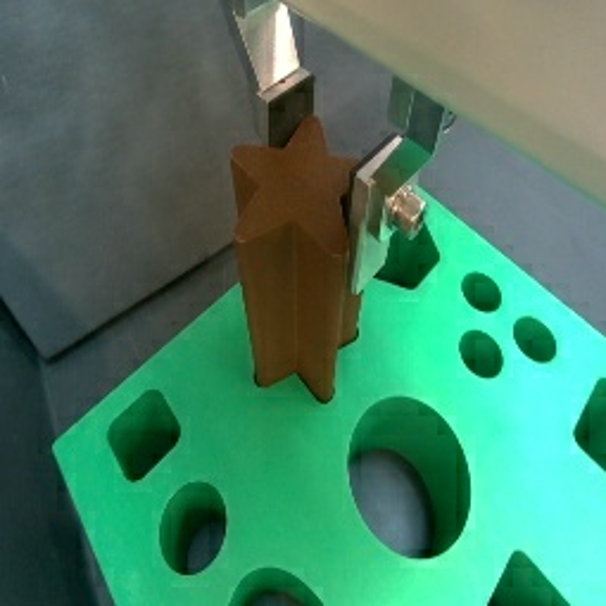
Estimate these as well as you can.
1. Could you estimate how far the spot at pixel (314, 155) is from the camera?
~13.6 cm.
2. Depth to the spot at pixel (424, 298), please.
~19.6 cm.
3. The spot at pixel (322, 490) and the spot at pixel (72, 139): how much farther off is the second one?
~8.0 cm.
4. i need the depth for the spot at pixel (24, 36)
~21.5 cm.
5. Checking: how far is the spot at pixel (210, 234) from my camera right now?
~27.7 cm.
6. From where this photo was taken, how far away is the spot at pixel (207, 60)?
~26.6 cm.
